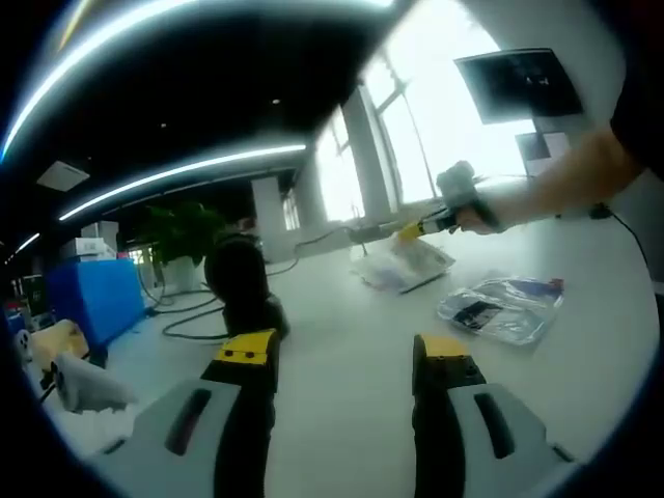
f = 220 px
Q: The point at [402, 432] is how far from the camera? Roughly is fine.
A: 10 cm
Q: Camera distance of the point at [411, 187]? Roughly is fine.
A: 209 cm
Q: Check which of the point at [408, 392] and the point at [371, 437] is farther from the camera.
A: the point at [408, 392]
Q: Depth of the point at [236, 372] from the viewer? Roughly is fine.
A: 7 cm
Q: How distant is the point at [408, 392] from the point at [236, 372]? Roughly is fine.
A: 13 cm
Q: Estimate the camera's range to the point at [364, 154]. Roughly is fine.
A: 258 cm
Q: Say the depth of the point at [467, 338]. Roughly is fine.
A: 19 cm
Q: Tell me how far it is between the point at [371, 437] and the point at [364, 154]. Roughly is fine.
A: 283 cm
